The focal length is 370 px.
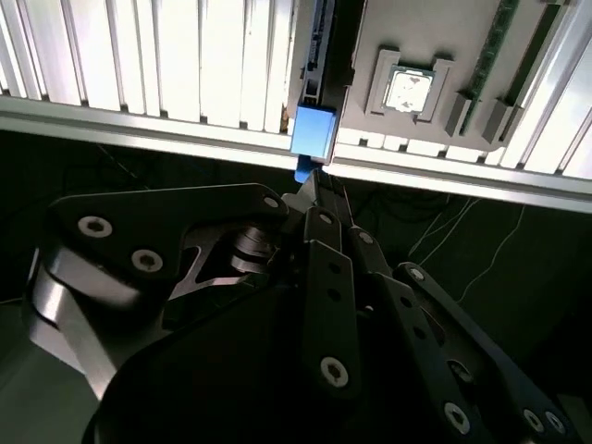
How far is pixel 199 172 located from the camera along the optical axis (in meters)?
1.32

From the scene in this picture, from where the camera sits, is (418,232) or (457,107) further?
(418,232)

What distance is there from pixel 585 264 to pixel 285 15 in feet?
5.53

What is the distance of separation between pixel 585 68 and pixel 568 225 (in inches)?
52.01

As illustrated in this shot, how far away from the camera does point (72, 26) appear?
321 mm

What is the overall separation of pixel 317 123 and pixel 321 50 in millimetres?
35

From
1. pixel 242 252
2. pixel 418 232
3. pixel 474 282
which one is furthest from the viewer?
pixel 474 282

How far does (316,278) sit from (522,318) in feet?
6.28

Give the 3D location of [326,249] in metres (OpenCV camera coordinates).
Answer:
(0.009, 0.008, 0.103)

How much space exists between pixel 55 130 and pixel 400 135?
34.9 cm

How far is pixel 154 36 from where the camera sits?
32.1 cm

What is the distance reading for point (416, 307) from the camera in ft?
0.31

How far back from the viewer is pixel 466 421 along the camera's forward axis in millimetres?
67

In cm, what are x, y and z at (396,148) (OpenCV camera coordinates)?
(10.1, -7.1, 36.2)

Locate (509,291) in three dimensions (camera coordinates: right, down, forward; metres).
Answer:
(0.923, 0.308, 1.563)

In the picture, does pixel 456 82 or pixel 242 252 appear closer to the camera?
pixel 242 252

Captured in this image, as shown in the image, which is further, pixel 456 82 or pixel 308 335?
pixel 456 82

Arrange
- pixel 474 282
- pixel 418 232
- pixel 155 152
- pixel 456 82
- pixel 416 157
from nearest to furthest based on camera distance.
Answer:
pixel 456 82 → pixel 416 157 → pixel 155 152 → pixel 418 232 → pixel 474 282

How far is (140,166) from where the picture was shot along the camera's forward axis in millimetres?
1319

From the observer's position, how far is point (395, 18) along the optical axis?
0.29 metres

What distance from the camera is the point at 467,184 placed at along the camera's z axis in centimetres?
37.6

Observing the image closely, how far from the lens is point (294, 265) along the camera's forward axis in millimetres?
101

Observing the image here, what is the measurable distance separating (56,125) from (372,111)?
12.42 inches
